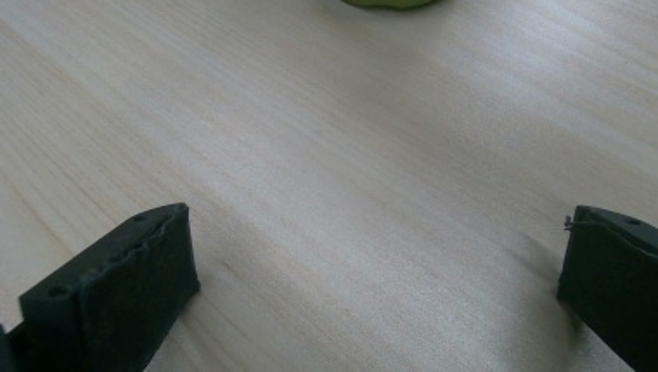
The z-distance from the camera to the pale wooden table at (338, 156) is 115mm.
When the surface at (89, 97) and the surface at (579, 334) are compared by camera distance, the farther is the surface at (89, 97).
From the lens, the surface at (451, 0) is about 145mm away.
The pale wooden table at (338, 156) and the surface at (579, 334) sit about 79mm from each other.
